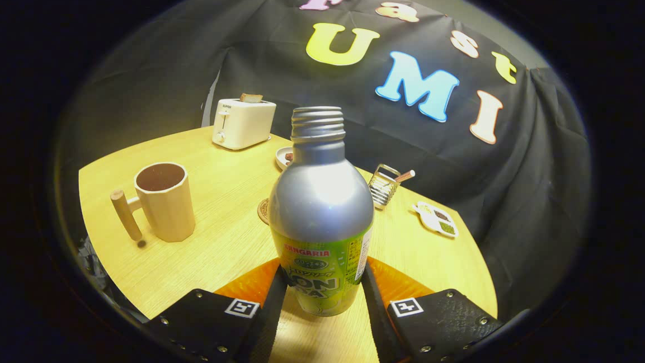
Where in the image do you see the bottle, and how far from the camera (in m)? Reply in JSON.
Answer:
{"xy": [321, 213], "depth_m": 0.080}

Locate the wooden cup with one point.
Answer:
[164, 201]

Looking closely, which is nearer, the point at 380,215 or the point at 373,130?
the point at 380,215

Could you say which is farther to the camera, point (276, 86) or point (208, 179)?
point (276, 86)

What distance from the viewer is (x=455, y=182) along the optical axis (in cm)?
64.5

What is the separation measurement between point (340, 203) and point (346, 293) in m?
0.09

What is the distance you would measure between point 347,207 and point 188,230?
25.1cm

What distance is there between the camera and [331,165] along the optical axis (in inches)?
3.44

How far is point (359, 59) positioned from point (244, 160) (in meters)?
0.64

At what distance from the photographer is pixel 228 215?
0.28m

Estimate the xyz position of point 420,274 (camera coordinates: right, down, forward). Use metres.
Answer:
(0.178, 0.192, 0.257)

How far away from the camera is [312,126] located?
0.08 meters

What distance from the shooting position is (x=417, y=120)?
61.6 centimetres

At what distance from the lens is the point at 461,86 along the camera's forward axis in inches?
19.41

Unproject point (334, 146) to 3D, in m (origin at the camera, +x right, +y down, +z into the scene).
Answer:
(0.006, -0.019, 0.086)

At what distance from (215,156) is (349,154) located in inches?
20.24

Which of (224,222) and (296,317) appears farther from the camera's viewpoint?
(224,222)

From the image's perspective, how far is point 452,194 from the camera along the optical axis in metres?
0.67

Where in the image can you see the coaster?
(263, 211)

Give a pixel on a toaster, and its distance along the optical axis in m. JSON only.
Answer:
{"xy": [242, 123], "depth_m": 0.470}

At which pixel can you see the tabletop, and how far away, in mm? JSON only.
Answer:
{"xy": [225, 258], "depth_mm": 204}

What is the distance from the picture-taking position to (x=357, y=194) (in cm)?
8.7
